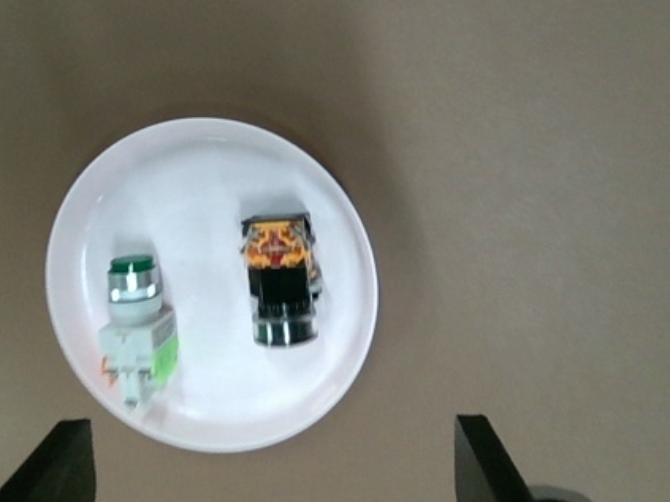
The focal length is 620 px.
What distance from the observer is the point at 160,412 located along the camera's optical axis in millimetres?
355

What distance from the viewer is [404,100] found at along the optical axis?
316 millimetres

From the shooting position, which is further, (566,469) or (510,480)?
(566,469)

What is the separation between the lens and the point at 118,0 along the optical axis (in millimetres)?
318

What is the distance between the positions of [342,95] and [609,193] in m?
0.146

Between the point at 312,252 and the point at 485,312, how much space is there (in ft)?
0.323

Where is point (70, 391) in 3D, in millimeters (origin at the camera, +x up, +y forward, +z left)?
(-85, 369, 159)

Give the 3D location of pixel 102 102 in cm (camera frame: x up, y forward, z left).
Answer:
(8.3, 33.1, 12.9)

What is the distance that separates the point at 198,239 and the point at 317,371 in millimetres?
97

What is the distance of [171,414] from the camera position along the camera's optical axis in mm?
356

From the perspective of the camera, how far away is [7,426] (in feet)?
1.242

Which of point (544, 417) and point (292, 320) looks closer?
point (292, 320)

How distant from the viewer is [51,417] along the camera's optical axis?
37.4 cm

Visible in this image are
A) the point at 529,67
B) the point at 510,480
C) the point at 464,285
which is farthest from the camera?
the point at 464,285

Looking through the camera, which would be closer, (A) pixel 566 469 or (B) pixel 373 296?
(B) pixel 373 296

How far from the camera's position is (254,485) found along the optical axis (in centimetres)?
37.0

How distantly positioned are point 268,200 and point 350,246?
0.050 metres

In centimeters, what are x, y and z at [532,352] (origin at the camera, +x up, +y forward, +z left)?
(-5.4, 33.8, -10.6)

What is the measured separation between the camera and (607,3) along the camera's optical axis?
297mm

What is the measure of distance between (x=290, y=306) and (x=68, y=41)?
0.190 m

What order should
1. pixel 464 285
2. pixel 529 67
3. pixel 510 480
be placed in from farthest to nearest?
pixel 464 285 > pixel 529 67 > pixel 510 480

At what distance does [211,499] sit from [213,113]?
229 mm

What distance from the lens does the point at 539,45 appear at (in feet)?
0.999
